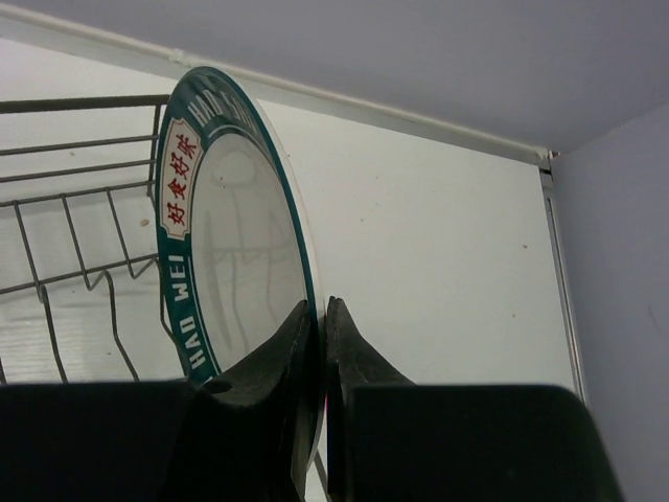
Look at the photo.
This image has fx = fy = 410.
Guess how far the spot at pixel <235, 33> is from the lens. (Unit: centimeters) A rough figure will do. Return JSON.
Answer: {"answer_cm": 39}
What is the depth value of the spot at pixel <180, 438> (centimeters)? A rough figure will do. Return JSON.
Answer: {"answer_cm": 3}
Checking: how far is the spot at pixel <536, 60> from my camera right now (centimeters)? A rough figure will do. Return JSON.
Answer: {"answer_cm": 44}
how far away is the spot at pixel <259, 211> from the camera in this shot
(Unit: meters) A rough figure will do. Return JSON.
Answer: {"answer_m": 0.19}
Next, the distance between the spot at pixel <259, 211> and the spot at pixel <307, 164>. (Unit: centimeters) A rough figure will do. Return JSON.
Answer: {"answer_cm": 25}
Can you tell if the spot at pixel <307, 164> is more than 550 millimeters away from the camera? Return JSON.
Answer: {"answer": false}
